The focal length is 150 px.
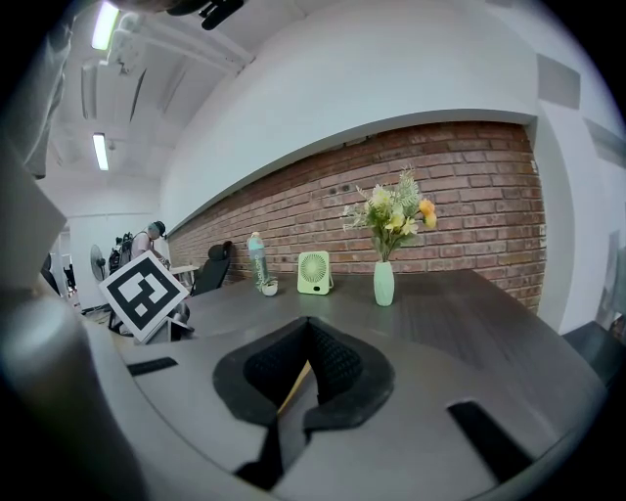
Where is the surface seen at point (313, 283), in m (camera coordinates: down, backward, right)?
(0.139, -0.558, 0.004)

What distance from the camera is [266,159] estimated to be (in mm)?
781

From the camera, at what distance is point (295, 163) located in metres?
0.84

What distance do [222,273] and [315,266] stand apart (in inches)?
31.76

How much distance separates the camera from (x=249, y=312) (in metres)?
0.45

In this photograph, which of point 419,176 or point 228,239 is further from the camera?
point 228,239

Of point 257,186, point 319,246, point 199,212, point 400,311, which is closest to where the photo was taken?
point 400,311

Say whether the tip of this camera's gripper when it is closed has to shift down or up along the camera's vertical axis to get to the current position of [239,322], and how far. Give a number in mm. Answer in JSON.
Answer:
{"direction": "down", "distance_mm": 172}

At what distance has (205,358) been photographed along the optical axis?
232 mm

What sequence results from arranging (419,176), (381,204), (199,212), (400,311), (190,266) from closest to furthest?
1. (381,204)
2. (400,311)
3. (419,176)
4. (199,212)
5. (190,266)

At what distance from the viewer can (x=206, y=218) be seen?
1492 mm

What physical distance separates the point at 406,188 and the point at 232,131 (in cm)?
135.7

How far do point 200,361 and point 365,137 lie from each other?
3.345 ft

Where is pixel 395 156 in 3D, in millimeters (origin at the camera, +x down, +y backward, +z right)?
(-430, -577, 391)

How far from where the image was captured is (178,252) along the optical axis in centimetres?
238.9

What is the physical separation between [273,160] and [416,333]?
95.4cm

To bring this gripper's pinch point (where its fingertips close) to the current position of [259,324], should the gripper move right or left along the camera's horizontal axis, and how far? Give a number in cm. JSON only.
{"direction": "left", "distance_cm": 14.2}

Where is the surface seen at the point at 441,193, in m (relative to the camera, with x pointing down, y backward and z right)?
(-0.238, -0.506, 0.567)

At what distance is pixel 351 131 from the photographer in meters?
0.56

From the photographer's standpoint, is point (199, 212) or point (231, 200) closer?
point (231, 200)

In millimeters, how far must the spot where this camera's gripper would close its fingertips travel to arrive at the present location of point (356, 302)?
382

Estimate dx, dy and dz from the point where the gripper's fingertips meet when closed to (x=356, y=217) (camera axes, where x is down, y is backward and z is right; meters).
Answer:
(-0.126, -0.244, 0.115)

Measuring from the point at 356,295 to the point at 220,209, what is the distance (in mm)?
1452

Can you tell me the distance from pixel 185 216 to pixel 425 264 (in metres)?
2.49

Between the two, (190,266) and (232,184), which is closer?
(232,184)

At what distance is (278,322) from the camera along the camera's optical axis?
380mm

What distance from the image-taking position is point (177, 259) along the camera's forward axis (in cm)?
249.5
